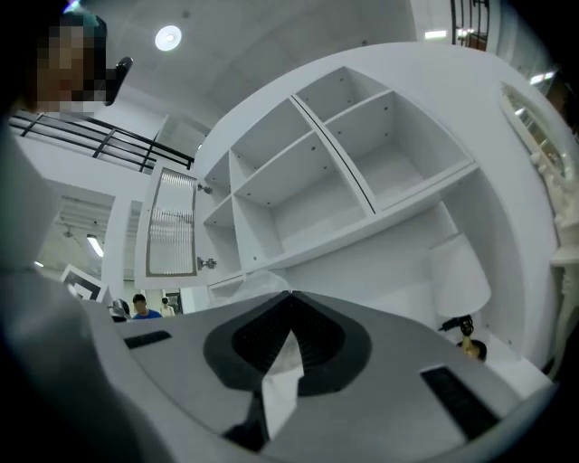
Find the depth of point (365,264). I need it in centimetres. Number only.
47
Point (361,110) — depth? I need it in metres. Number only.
0.32
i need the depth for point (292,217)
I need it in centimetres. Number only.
66
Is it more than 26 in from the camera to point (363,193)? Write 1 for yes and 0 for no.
0
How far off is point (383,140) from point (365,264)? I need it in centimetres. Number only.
51
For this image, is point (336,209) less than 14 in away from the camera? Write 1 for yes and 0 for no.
0
